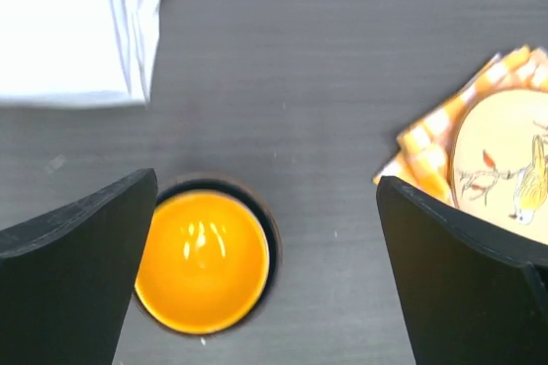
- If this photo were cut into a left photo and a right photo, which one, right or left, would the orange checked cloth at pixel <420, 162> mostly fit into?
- Right.
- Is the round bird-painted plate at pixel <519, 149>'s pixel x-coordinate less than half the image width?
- No.
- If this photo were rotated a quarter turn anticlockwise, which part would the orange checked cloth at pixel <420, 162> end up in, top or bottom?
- Top.
